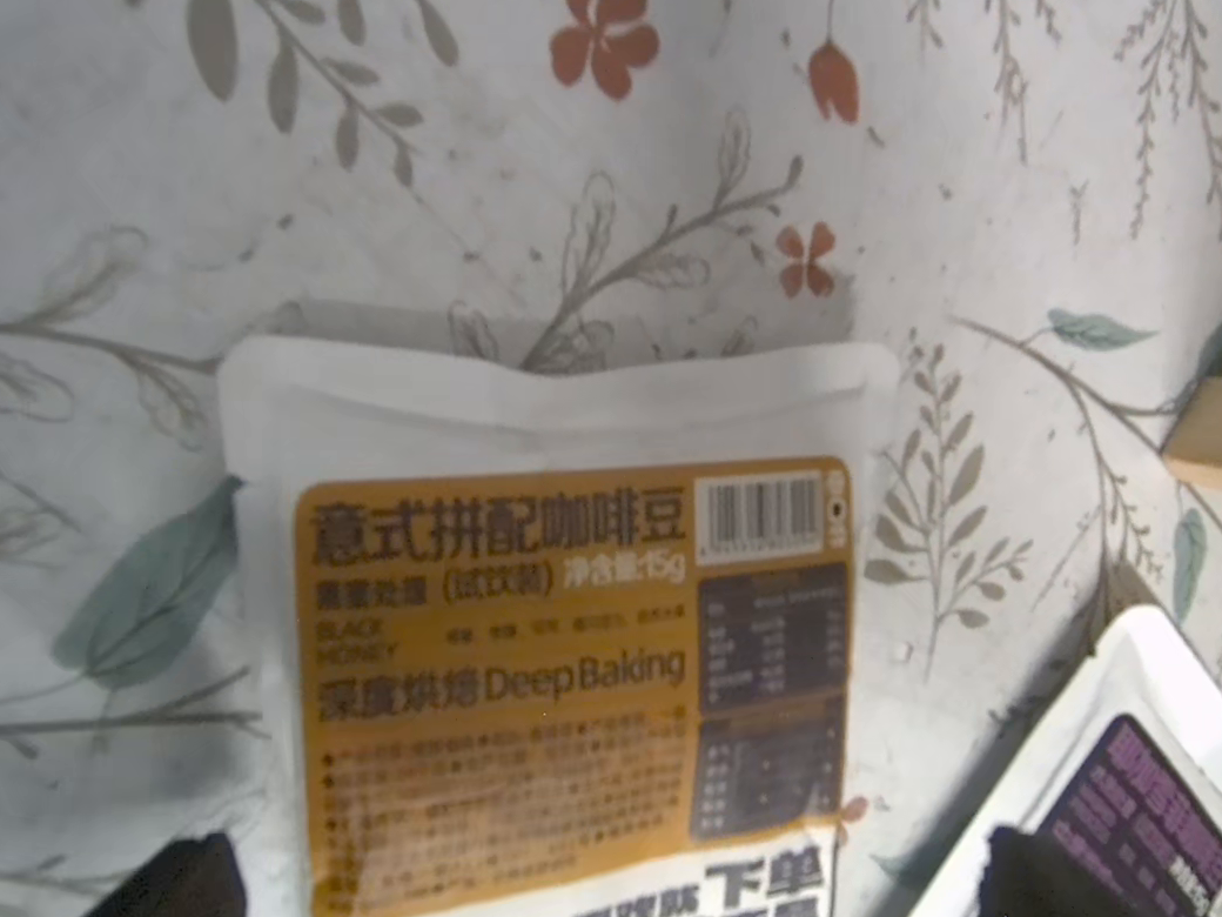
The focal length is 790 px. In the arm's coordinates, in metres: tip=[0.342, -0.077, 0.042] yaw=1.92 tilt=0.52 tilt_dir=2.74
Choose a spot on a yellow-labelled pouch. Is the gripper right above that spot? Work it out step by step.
Yellow-labelled pouch: at (573, 654)
Where the gripper would land: (561, 810)
Offset right in the image ≈ 0.002 m
Offset up in the image ≈ 0.021 m
Image right, in the arm's axes = (cos(yaw), sin(yaw)) = (cos(1.92), sin(1.92)) = (-0.342, 0.940)
Image up, in the arm's axes = (-sin(yaw), cos(yaw)) = (-0.940, -0.342)
Move = offset right × image right + offset up × image up = 0.002 × (-0.342, 0.940) + 0.021 × (-0.940, -0.342) = (-0.020, -0.005) m
New position = tip + move = (0.342, -0.077) + (-0.020, -0.005) = (0.322, -0.082) m
Length of the move = √((-0.020)² + (-0.005)²) = 0.021 m
Lined up (within 0.02 m)? 0.021 ≥ 0.02, so no
